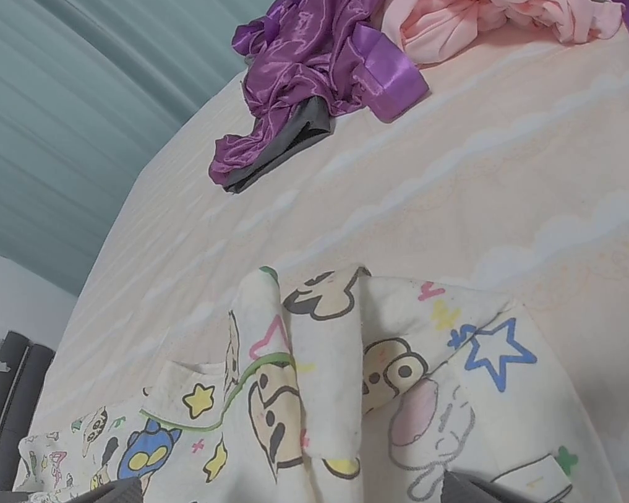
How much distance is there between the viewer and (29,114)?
120.2 centimetres

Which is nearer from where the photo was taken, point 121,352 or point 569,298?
point 569,298

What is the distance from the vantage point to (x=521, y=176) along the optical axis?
0.470ft

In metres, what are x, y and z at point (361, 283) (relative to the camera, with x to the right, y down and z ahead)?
(0.017, 0.011, 0.115)

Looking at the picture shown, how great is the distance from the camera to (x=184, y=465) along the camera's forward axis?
0.128m

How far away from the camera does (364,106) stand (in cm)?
29.2

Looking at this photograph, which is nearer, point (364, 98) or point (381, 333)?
point (381, 333)

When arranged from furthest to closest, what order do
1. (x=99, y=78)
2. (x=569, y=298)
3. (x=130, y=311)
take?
(x=99, y=78) → (x=130, y=311) → (x=569, y=298)

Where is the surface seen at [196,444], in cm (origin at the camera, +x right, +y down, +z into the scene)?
(-6.1, 9.9, 14.0)

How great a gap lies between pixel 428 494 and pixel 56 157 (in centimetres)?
199.2

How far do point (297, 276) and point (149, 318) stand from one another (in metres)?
0.202

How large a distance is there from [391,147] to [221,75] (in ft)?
4.549

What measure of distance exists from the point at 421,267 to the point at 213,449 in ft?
0.443

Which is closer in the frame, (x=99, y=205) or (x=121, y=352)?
(x=121, y=352)

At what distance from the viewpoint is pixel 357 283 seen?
0.108 metres

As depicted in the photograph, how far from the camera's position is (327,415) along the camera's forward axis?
0.267 feet

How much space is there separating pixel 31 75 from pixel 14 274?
1265mm

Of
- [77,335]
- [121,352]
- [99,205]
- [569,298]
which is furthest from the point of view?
[99,205]

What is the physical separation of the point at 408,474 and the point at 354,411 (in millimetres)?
39

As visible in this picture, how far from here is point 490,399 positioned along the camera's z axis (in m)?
0.093

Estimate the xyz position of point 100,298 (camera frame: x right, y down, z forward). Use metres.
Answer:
(-0.398, 0.073, 0.516)

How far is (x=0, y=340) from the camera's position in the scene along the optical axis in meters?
1.361

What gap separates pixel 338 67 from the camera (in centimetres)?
28.1
